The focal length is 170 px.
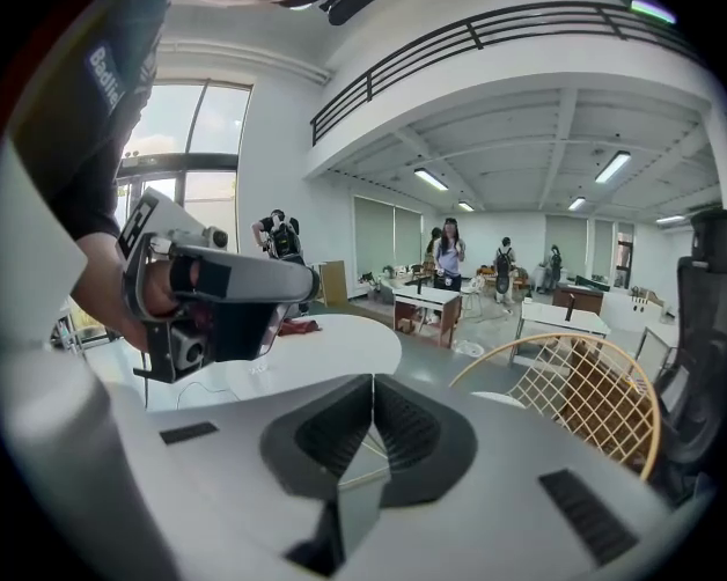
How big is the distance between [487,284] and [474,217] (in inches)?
94.97

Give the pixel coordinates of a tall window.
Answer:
(210, 142)

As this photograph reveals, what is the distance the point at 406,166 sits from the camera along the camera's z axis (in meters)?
2.740

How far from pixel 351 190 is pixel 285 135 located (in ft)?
5.733

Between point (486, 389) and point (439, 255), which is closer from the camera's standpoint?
point (486, 389)

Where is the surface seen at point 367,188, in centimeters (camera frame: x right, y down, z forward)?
(8.6, -249.3, 387.7)

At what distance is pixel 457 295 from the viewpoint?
5.500ft

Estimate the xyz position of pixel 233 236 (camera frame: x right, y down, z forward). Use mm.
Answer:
(-2257, -918, 2565)

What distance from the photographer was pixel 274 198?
8.537ft

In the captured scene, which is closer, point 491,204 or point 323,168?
point 323,168

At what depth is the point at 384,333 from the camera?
54.3 cm

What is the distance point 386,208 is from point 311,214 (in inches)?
91.21

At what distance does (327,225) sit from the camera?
3.370 m

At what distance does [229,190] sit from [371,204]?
313.1cm

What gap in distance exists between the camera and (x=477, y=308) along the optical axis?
3178mm

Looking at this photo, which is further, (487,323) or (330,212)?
(330,212)

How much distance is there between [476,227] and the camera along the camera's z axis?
509.7 cm

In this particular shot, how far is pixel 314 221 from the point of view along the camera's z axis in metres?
3.171
